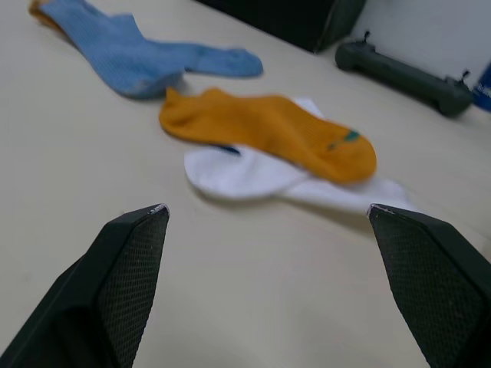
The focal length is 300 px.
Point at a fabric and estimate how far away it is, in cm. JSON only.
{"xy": [139, 67], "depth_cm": 34.5}
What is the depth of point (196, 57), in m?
0.402
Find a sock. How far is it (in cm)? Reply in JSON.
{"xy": [270, 124], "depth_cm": 28.8}
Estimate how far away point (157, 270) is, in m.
0.094
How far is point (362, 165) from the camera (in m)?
0.263
